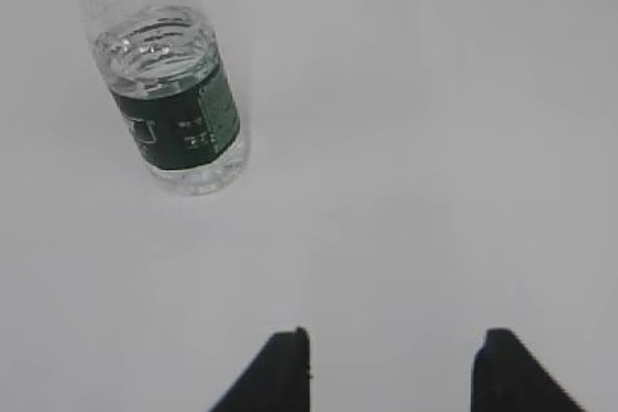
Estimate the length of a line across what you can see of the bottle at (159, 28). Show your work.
Physical size ~ 5.6 cm
Edge pixels: (96, 60), (200, 9)
Size in pixels = sqrt((200 - 96)**2 + (60 - 9)**2) = 116 px
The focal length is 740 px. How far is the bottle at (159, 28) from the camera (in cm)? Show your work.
Distance from the camera = focal length * physical size / size in pixels = 740 * 5.6 / 116 = 35.7 cm
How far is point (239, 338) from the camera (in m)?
0.374
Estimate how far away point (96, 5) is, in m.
0.349
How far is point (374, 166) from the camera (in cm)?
44.4
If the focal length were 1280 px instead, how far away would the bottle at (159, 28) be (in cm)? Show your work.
Distance from the camera = focal length * physical size / size in pixels = 1280 * 5.6 / 116 = 61.8 cm
